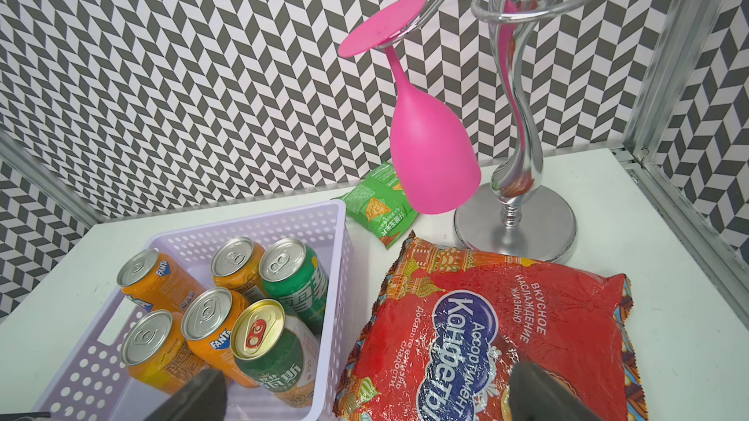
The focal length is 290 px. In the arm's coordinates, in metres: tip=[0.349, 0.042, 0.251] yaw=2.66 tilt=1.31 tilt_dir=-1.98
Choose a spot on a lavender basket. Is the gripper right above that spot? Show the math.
Lavender basket: at (333, 343)
Going straight down, the gripper lands: below the picture
Offset right in the picture ≈ -0.068 m
Offset up in the picture ≈ 0.099 m
Picture right, in the arm's axes = (cos(yaw), sin(yaw)) = (cos(2.66), sin(2.66)) = (-0.886, 0.463)
Picture up, in the arm's axes = (-sin(yaw), cos(yaw)) = (-0.463, -0.886)
Move = offset right · picture right + offset up · picture up = -0.068 · (-0.886, 0.463) + 0.099 · (-0.463, -0.886) = (0.014, -0.119) m
Goal = tip + move = (0.349, 0.042) + (0.014, -0.119) = (0.363, -0.077) m
Distance to move = √(0.014² + (-0.119)²) = 0.120 m
Lined up (within 0.02 m)? 0.120 ≥ 0.02, so no
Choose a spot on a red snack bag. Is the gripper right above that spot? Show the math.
Red snack bag: at (499, 343)
Going straight down, the gripper lands: below the picture
Offset right in the picture ≈ 0.085 m
Offset up in the picture ≈ 0.087 m
Picture right, in the arm's axes = (cos(yaw), sin(yaw)) = (cos(2.66), sin(2.66)) = (-0.886, 0.463)
Picture up, in the arm's axes = (-sin(yaw), cos(yaw)) = (-0.463, -0.886)
Move = offset right · picture right + offset up · picture up = 0.085 · (-0.886, 0.463) + 0.087 · (-0.463, -0.886) = (-0.116, -0.038) m
Goal = tip + move = (0.349, 0.042) + (-0.116, -0.038) = (0.233, 0.004) m
Distance to move = √((-0.116)² + (-0.038)²) = 0.122 m
Lined up (within 0.02 m)? 0.122 ≥ 0.02, so no
